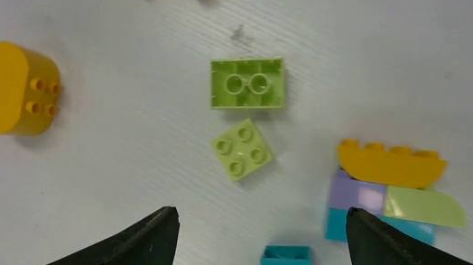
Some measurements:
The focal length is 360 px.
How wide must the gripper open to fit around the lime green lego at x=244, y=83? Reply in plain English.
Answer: I'd say 3.1 centimetres.
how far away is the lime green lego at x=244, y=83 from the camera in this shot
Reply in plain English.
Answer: Estimated at 22.3 centimetres.
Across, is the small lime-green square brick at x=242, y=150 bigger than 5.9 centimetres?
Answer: No.
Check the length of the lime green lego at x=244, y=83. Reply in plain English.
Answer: I'd put the lime green lego at x=244, y=83 at 4.6 centimetres.
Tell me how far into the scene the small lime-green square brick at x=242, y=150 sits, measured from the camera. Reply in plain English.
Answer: It's 22.9 centimetres away.
